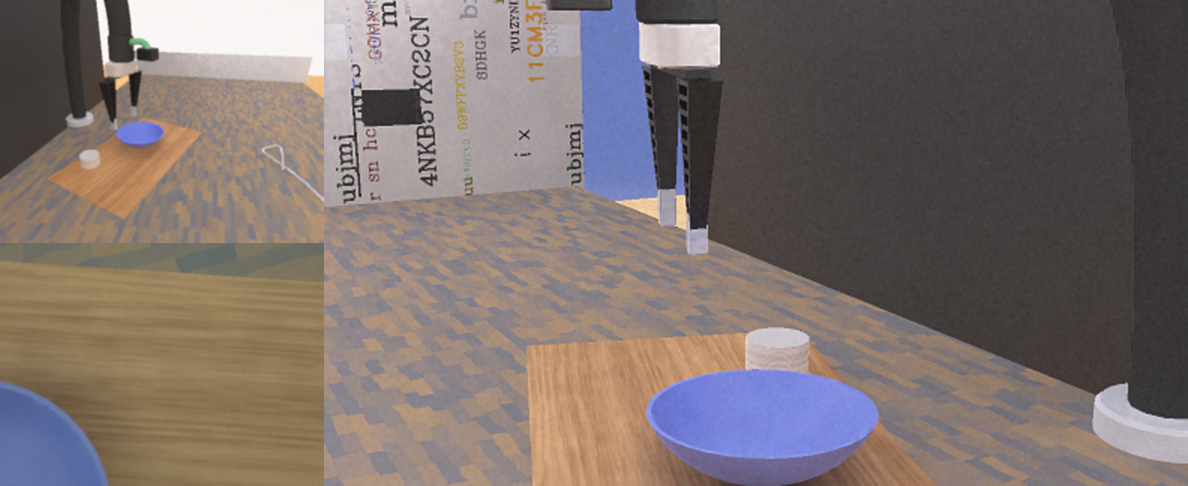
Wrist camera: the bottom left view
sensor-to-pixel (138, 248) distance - 26.3cm
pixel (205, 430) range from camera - 26.7cm
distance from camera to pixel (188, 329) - 26.4cm
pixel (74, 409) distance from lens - 26.9cm
